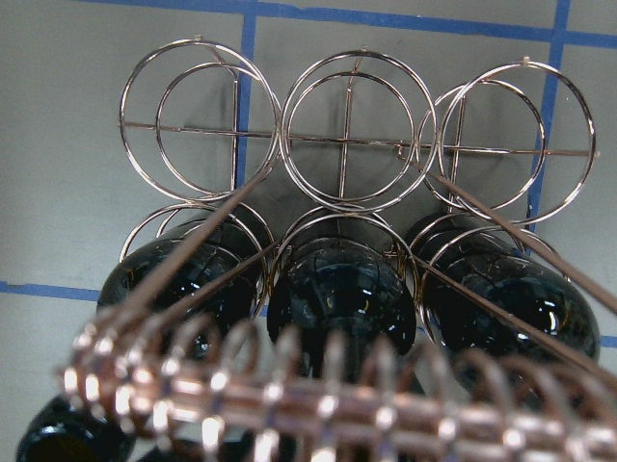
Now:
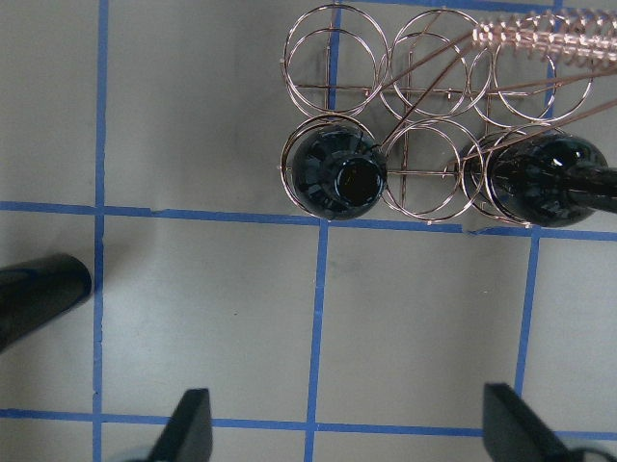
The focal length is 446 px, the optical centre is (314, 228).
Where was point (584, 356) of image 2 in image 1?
out of view
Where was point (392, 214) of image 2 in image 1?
hidden
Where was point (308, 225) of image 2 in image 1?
hidden
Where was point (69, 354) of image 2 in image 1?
out of view
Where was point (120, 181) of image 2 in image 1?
out of view
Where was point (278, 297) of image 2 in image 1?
hidden
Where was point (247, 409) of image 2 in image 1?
out of view
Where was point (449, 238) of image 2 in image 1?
hidden
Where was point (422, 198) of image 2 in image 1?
hidden
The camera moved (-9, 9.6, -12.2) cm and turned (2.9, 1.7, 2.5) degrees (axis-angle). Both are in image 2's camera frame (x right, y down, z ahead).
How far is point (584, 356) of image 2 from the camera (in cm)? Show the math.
In image 1: out of view, so can't triangulate
Estimated depth ≈ 51.5 cm
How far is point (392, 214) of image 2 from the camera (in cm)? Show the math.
In image 1: hidden, so can't triangulate
Estimated depth ≈ 49.1 cm
